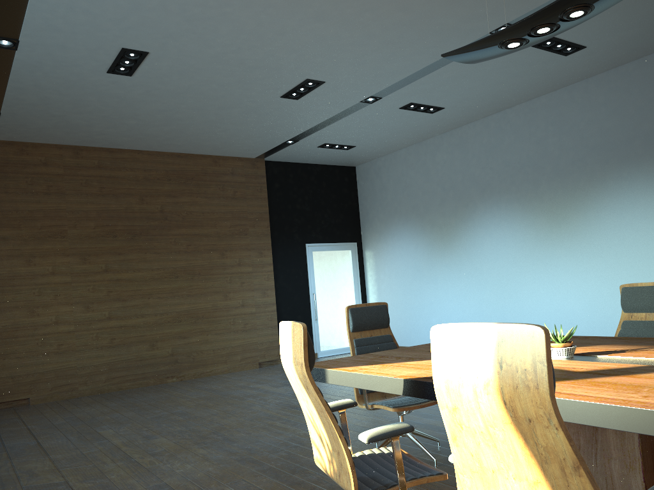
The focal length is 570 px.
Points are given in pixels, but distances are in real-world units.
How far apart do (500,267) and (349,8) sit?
4.92 meters

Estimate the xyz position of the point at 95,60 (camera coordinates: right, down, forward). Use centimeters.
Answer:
(-230, -209, 561)

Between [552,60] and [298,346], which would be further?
[552,60]

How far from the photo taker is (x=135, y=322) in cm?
873

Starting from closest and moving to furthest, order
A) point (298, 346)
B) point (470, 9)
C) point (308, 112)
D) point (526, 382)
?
1. point (526, 382)
2. point (298, 346)
3. point (470, 9)
4. point (308, 112)

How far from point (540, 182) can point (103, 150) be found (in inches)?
256

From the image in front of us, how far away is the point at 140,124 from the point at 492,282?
18.5 feet

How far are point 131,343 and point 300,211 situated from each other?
3897 millimetres

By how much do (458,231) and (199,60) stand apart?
16.9 ft

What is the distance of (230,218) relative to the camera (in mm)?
9747

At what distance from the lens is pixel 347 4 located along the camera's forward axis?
4926 mm

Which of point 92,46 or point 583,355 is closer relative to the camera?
point 583,355

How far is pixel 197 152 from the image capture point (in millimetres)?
9415

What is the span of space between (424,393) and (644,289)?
2229 millimetres

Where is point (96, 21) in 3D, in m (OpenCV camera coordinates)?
(-1.98, -2.15, 4.86)

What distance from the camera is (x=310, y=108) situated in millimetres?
7633

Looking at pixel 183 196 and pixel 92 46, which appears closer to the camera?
pixel 92 46

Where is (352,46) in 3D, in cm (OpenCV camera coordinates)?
(26, -230, 579)

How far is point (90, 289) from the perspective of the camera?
27.6 ft

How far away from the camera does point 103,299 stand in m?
8.50

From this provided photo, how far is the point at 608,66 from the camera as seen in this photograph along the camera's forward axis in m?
6.96

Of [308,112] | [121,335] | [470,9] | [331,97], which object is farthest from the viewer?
[121,335]

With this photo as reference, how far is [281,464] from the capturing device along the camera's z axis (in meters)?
4.16
